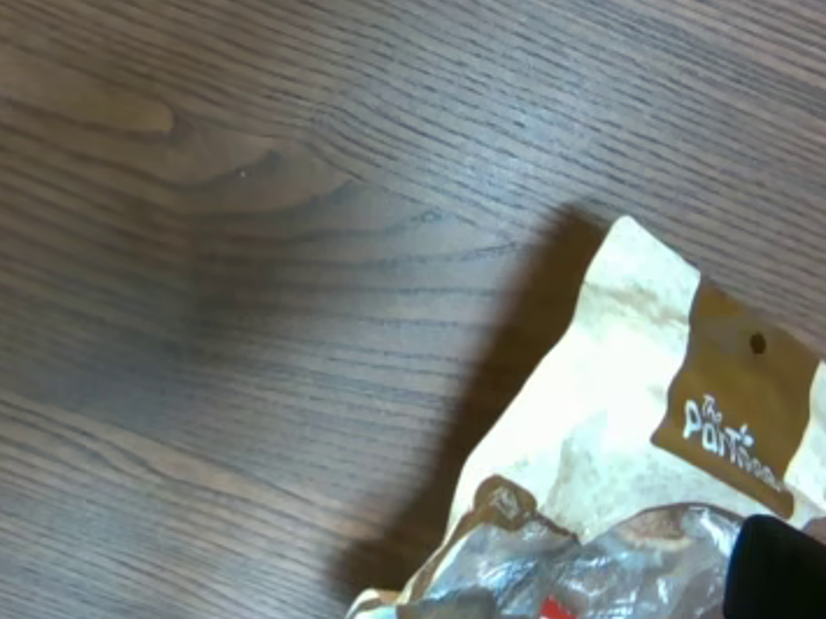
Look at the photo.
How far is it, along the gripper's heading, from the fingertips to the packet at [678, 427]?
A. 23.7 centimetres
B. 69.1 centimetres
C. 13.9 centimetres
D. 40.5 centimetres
C. 13.9 centimetres
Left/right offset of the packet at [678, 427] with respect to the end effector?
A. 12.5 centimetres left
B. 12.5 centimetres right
B. 12.5 centimetres right
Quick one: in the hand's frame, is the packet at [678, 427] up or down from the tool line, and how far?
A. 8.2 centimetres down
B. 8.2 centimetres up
A. 8.2 centimetres down
